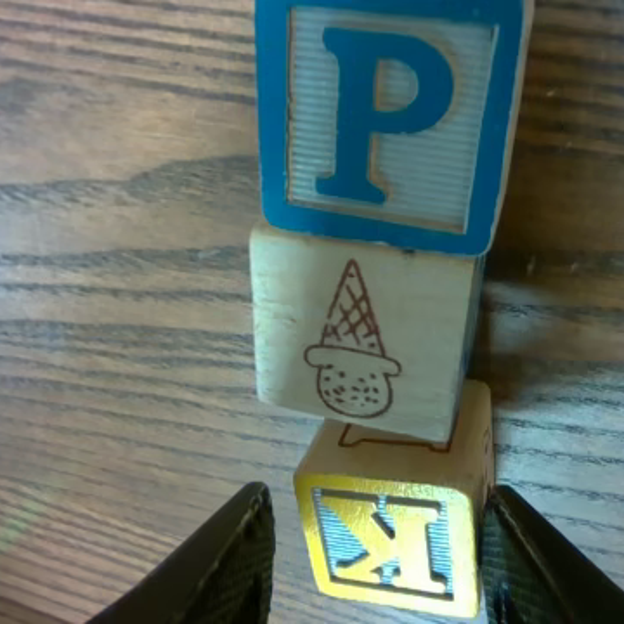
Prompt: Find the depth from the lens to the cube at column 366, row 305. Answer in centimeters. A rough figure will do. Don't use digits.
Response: eight centimetres

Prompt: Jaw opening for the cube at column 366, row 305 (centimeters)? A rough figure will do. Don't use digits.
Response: three centimetres

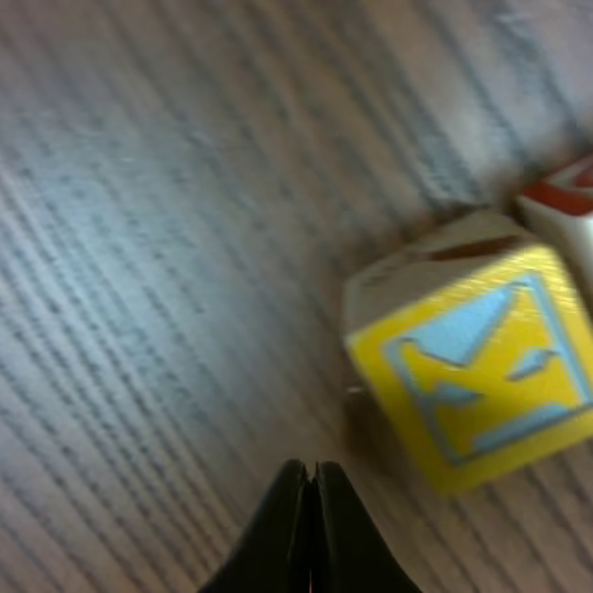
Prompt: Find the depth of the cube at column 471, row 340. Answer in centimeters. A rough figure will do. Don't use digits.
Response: seven centimetres

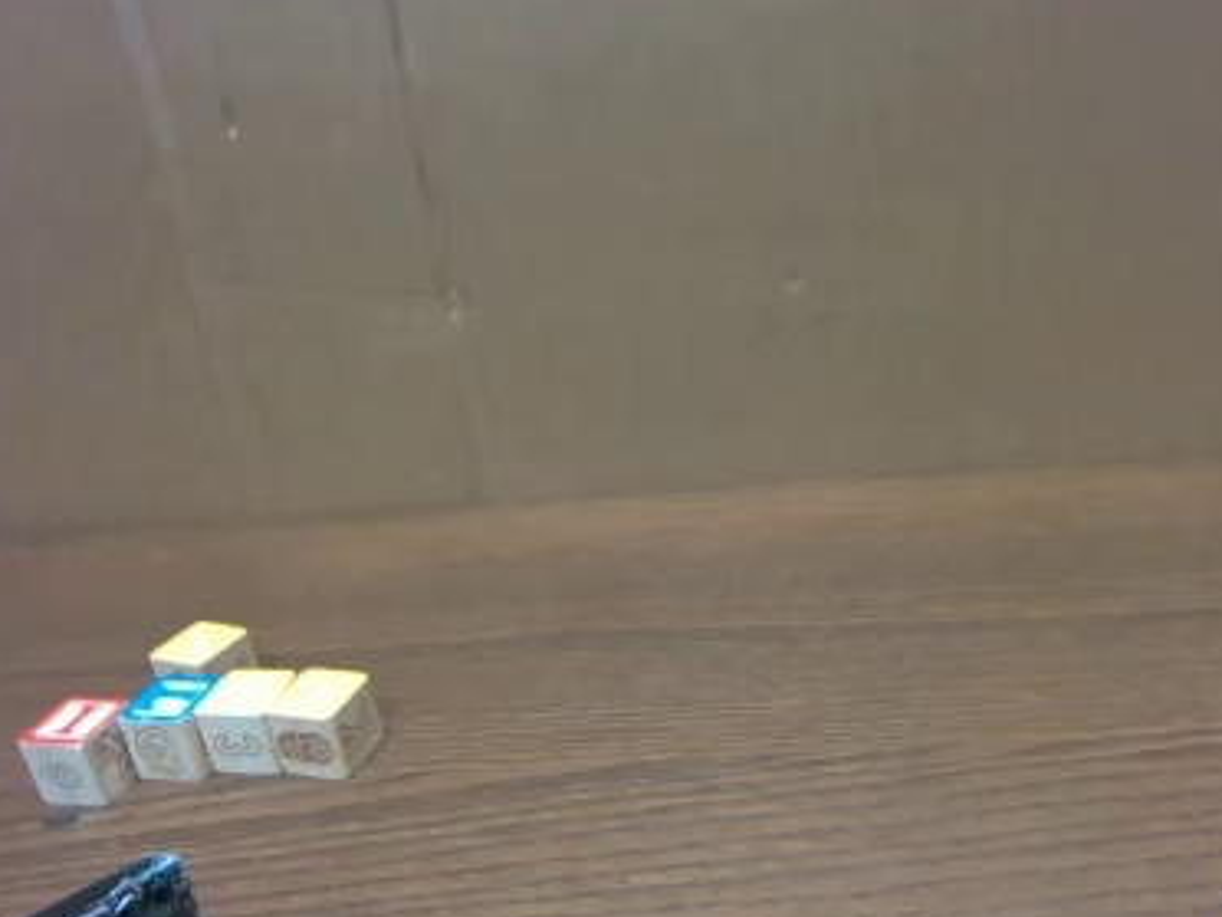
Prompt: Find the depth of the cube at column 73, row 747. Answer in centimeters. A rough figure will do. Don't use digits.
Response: forty centimetres

